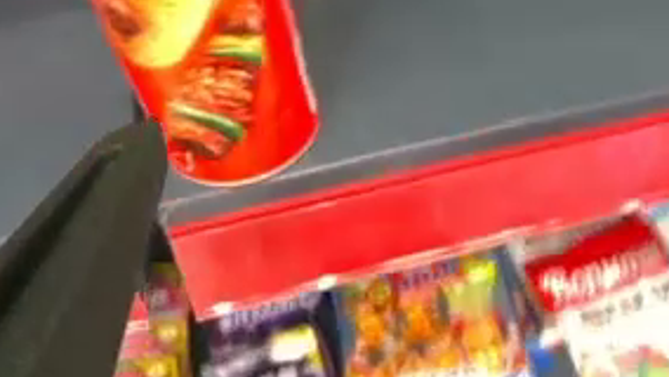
[request] Does the spot at column 488, row 286 appear closer to the camera than the spot at column 342, row 121 in this picture? Yes or no?
[reply] No
[request] Does the spot at column 575, row 361 appear closer to the camera than the spot at column 597, row 10 in this picture? Yes or no?
[reply] No
[request] What is the depth value of the spot at column 345, row 88, in cm? Leave out the unit.
[reply] 32
[request] Estimate how far from the lens the spot at column 512, row 43 is. [cm] Leave out the unit.
[reply] 32
[request] i need the depth for the spot at column 347, row 225
[cm] Leave out the unit.
[reply] 30
